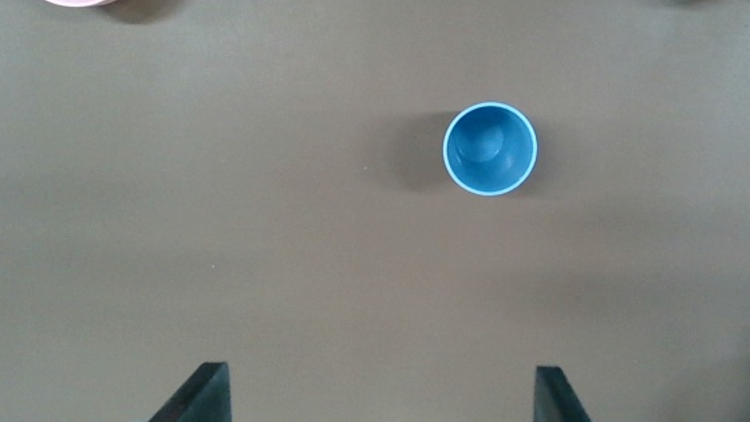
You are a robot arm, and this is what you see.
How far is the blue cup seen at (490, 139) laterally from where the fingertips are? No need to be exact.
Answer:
0.09m right.
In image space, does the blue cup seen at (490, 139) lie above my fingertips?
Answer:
Yep.
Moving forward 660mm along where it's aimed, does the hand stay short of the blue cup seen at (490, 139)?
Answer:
Nope.
